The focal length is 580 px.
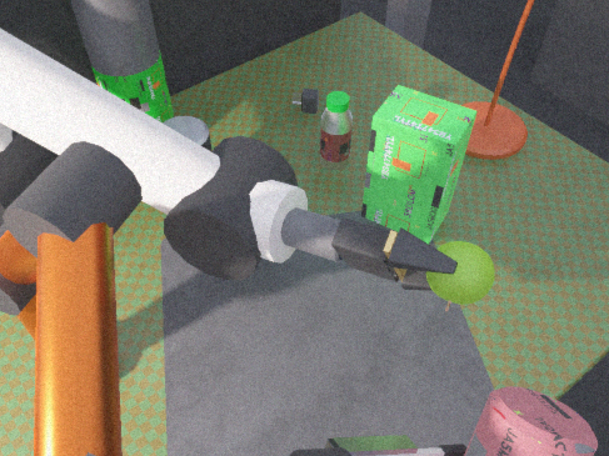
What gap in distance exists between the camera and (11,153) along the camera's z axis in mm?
644

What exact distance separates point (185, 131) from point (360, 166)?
0.869ft

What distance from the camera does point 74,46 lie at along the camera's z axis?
0.87m

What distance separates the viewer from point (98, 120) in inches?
21.97

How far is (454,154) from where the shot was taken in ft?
2.09

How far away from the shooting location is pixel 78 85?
1.848 feet

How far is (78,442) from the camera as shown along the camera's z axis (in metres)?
0.29

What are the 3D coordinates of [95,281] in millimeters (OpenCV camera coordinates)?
(-121, 31, 334)

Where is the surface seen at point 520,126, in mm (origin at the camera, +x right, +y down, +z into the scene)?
(320, -149, 870)

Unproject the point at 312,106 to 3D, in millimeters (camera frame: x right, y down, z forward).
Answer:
(12, -187, 905)

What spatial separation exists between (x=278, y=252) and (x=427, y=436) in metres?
0.24

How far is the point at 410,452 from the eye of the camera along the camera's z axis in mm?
435

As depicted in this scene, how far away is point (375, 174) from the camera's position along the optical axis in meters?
0.71

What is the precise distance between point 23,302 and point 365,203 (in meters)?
0.43

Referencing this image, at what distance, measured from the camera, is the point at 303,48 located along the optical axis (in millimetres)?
1037
